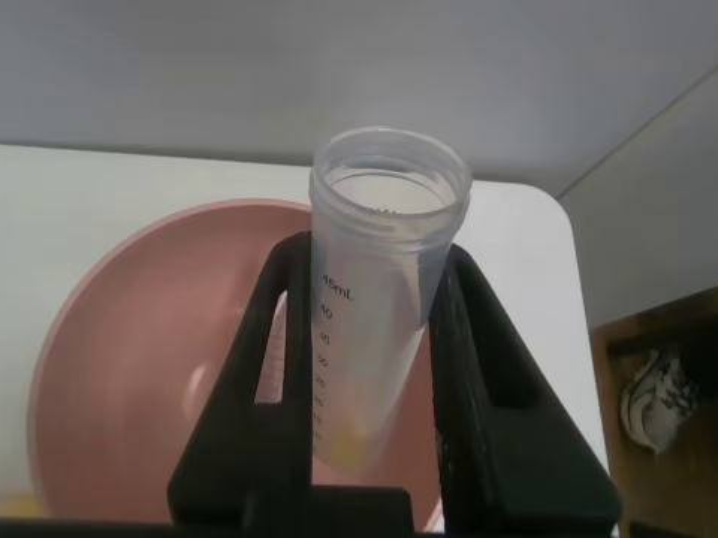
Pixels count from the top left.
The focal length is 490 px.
> Estimate the distance from the camera to the point at (121, 341). (Unit: cm)
19.1 cm.
> Estimate the distance from the camera to the point at (705, 48). (Unit: cm)
21.8 cm.
> Estimate the distance from the camera to the point at (611, 293). (Unit: cm)
64.1 cm.
